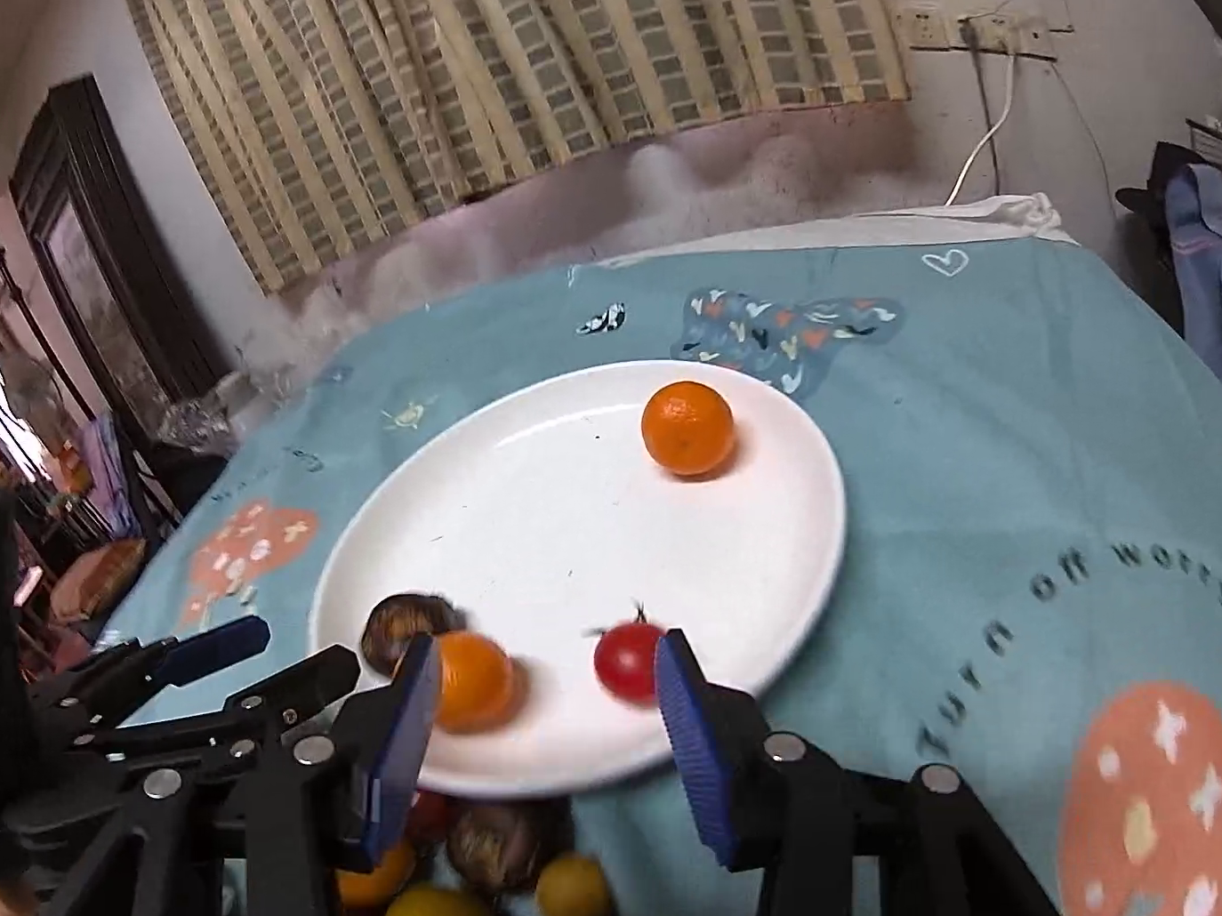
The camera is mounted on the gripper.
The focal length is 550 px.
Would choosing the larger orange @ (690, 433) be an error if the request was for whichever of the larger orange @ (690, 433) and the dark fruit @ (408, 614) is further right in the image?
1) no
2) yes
1
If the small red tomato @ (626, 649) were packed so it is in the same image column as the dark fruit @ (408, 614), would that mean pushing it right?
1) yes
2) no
2
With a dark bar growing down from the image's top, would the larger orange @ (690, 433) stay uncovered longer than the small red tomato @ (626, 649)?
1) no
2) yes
1
